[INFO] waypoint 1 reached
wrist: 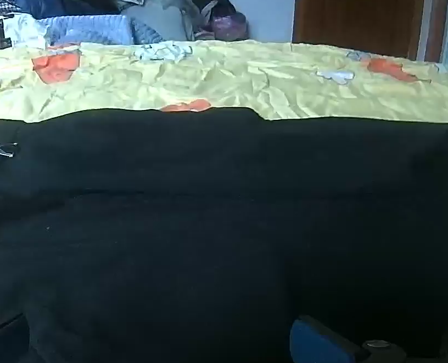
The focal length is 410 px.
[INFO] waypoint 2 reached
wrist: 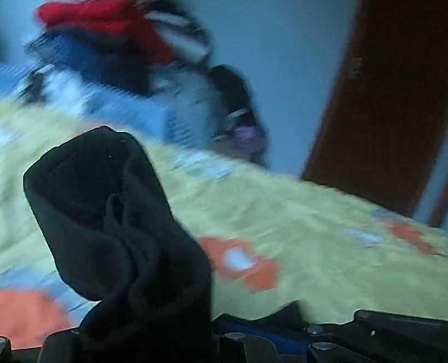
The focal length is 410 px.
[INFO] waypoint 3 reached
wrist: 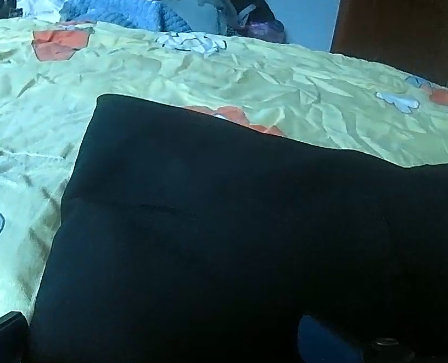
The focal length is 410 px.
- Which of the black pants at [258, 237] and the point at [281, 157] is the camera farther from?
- the point at [281, 157]
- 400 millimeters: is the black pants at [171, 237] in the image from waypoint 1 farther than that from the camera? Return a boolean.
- false
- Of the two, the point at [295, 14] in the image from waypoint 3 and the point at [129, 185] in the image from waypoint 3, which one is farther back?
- the point at [295, 14] in the image from waypoint 3
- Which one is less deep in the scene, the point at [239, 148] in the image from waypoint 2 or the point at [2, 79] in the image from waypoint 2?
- the point at [2, 79] in the image from waypoint 2
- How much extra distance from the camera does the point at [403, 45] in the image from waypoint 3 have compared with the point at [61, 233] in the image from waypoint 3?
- 2093 millimeters
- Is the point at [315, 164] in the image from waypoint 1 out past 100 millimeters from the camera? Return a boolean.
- true
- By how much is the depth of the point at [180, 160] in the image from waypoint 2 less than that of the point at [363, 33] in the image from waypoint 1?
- 1755 millimeters
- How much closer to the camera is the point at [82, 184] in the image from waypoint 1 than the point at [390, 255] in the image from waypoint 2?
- 301 millimeters
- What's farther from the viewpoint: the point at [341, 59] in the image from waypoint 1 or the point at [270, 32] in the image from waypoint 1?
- the point at [270, 32] in the image from waypoint 1
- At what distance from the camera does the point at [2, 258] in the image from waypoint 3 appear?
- 162 millimeters
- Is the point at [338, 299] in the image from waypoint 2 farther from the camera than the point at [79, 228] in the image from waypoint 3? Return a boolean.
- true
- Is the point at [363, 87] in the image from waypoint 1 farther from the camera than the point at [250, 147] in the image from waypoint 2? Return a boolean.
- false
